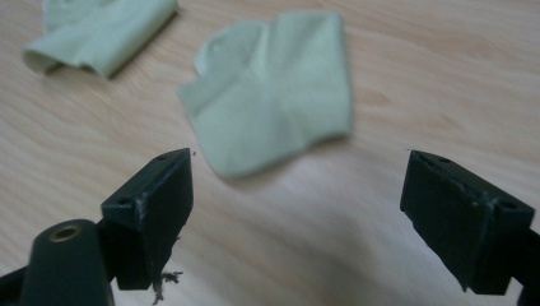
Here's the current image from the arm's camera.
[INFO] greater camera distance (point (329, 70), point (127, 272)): Point (329, 70).
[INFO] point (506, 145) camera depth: 5.4 inches.
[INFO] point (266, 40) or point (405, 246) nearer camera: Point (405, 246).
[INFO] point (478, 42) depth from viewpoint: 6.7 inches.
